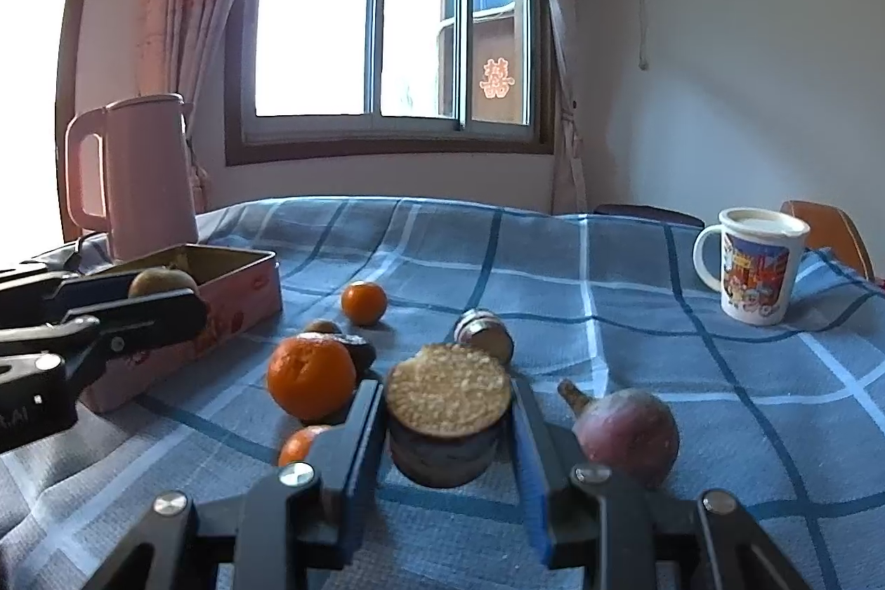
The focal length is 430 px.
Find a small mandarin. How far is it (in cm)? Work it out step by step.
Location: (364, 302)
Edges: (340, 304), (388, 304)
Span in the image = 388 - 340 = 48 px
Real span ≈ 3.7 cm
Distance from the camera = focal length * real span / span in the image = 430 * 3.7 / 48 = 33.1 cm
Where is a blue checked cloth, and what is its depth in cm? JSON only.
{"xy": [736, 470], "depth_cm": 16.0}
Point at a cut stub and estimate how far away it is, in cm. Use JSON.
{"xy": [448, 414], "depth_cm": 10.4}
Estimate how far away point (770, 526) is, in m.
0.12
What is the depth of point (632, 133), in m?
2.34
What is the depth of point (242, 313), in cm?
30.8
